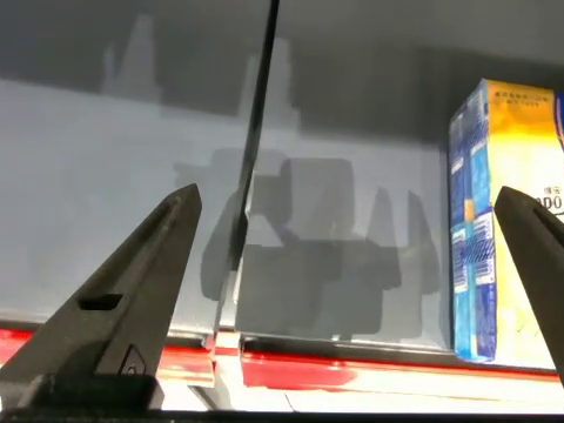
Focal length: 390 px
**How far off is the spot at (531, 72) from the spot at (69, 49) (inches)? Return JSON.**
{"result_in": 12.4}

**Let me check the distance from the spot at (44, 73) to the spot at (111, 320). I need it in inches. Return JSON.**
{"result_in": 9.3}

**Report the depth value at the spot at (481, 65). I need it in inches. Return JSON.**
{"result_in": 10.3}

